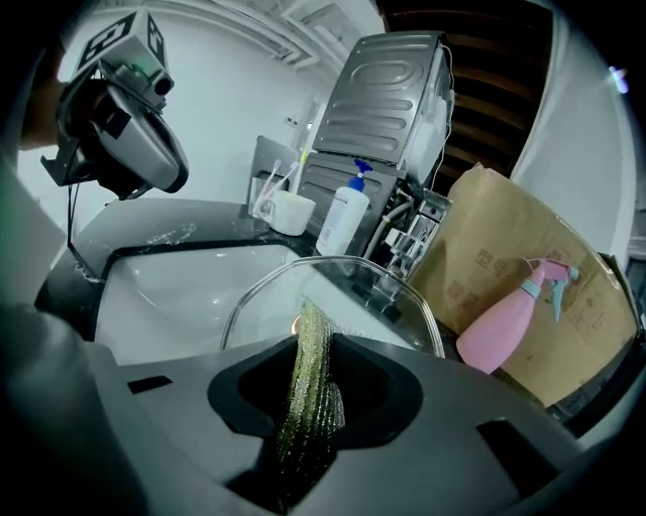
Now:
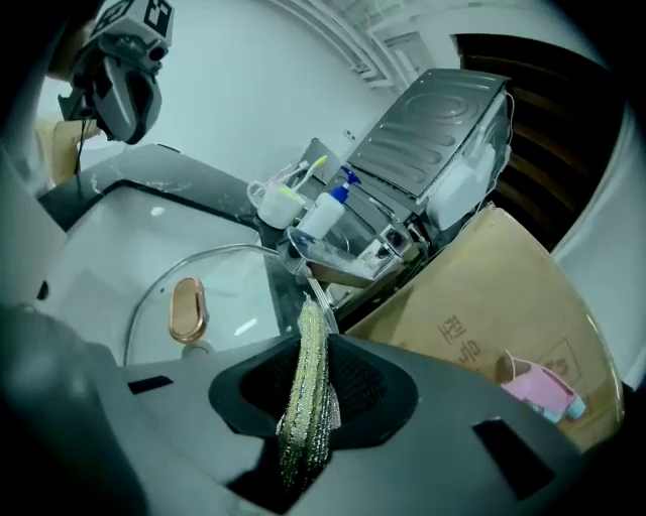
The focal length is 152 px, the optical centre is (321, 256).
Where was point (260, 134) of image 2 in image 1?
[204, 152]
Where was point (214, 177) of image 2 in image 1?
[204, 209]
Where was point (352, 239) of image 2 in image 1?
hidden
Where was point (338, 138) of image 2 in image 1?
[281, 128]
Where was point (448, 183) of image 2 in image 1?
[418, 143]
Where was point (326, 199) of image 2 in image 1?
[348, 192]
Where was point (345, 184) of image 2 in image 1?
[359, 174]
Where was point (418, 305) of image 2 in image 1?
[455, 252]
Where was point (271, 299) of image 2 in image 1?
[346, 298]
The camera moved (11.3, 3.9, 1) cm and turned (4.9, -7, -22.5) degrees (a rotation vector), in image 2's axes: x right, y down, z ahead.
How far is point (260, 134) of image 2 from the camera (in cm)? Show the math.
Match in image 1: (204, 152)
Lens distortion: too large to triangulate
Depth by eye ≈ 147.4 cm
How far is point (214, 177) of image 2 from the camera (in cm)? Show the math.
Match in image 1: (204, 209)
Lens distortion: too large to triangulate
Depth by eye ≈ 35.3 cm
